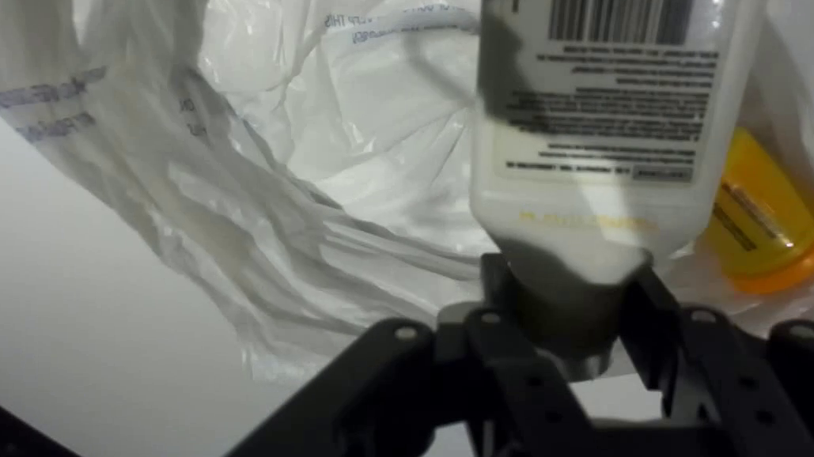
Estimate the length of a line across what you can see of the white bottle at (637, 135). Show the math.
Actual span: about 5.4 cm
Edge pixels: (473, 125), (729, 142)
Span in pixels = sqrt((729 - 473)^2 + (142 - 125)^2) = 257 px
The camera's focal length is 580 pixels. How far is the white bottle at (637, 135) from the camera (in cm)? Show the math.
Distance = focal length * actual span / span in pixels = 580 * 5.4 / 257 = 12.2 cm
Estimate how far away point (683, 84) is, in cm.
11.6
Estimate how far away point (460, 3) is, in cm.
23.0
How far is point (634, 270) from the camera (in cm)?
13.8
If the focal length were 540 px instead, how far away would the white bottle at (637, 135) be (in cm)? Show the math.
Distance = focal length * actual span / span in pixels = 540 * 5.4 / 257 = 11.3 cm
